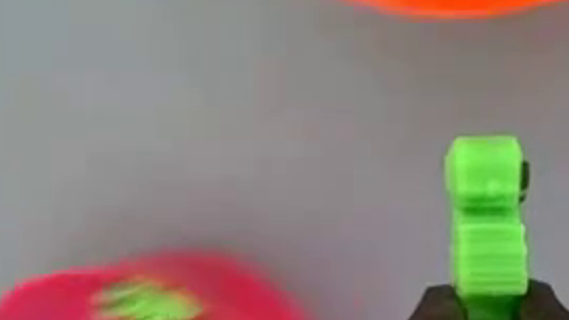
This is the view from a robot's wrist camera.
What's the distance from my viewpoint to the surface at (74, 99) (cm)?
24.2 cm.
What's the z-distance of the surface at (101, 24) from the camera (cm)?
23.2 cm.
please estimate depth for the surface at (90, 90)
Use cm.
23.9 cm.
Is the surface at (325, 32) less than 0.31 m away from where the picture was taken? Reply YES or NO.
YES.
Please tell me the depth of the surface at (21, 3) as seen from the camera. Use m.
0.242 m.
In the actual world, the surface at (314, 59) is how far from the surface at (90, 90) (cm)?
7.9 cm.
